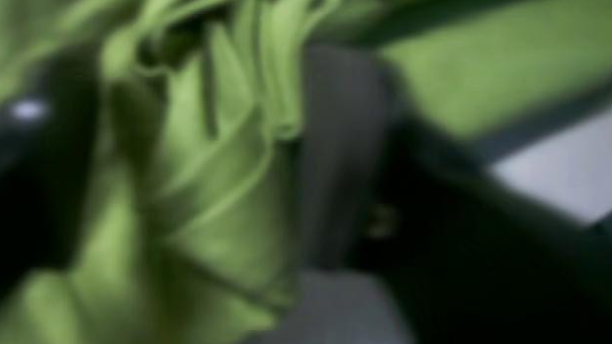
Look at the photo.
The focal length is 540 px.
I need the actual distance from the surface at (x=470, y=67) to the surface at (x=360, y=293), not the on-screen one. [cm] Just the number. 6.5
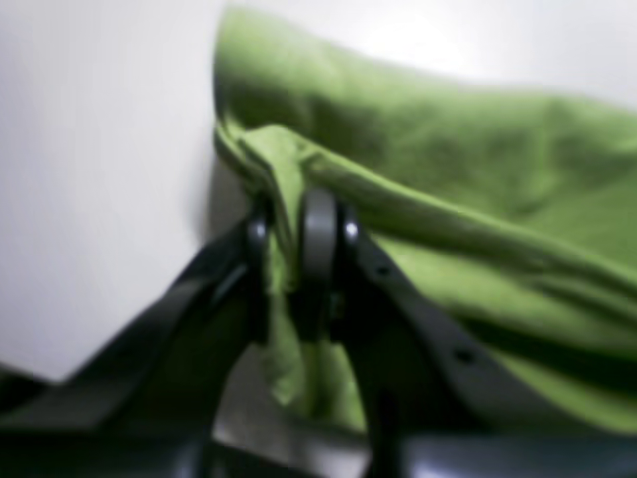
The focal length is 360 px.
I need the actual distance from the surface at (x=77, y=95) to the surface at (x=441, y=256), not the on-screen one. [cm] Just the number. 16.4
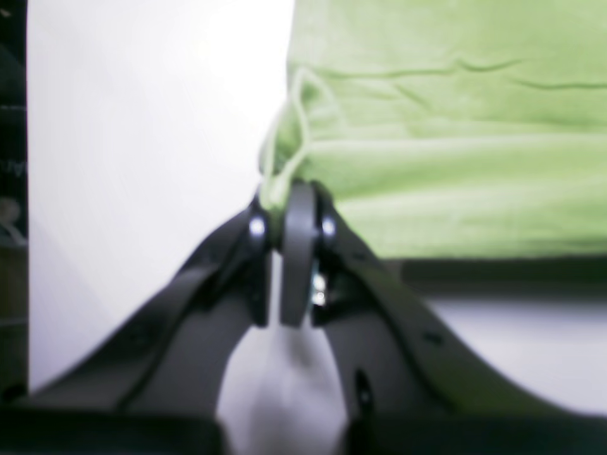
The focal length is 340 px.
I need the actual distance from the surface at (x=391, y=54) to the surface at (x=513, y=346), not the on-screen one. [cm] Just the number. 15.9
